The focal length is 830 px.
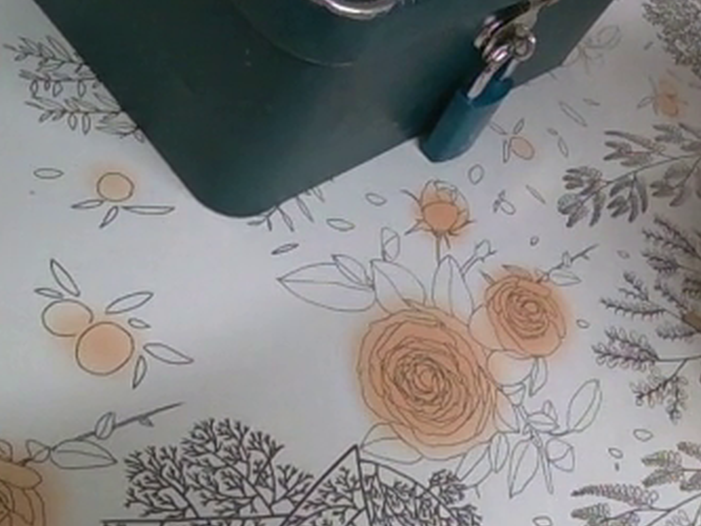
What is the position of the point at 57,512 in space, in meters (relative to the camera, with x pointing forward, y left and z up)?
(0.161, 0.056, -0.048)

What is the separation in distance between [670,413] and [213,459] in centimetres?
13.9

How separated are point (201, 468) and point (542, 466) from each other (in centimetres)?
8.9

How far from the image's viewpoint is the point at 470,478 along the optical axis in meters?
0.200

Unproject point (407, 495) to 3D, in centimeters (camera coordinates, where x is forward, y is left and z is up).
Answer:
(19.1, -1.3, -5.5)

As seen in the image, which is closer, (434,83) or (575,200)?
(434,83)

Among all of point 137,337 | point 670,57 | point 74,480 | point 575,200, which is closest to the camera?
point 74,480

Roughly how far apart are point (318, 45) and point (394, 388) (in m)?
0.087

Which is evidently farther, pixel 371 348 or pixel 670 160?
pixel 670 160

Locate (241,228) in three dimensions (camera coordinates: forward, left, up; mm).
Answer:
(212, 27, 8)

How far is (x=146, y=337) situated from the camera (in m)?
0.187

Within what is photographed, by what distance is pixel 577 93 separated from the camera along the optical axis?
30.5cm

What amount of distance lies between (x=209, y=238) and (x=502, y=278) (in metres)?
0.086

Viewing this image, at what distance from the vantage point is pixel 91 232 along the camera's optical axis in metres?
0.195

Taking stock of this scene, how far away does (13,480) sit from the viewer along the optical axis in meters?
0.161

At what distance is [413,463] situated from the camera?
0.643ft

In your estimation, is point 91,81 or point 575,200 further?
point 575,200

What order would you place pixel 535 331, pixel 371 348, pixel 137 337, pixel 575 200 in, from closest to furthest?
pixel 137 337, pixel 371 348, pixel 535 331, pixel 575 200

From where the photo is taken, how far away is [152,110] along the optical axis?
0.679 feet

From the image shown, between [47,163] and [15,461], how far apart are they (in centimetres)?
7.2

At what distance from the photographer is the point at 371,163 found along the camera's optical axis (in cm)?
24.3

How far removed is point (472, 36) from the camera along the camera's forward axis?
8.16 inches
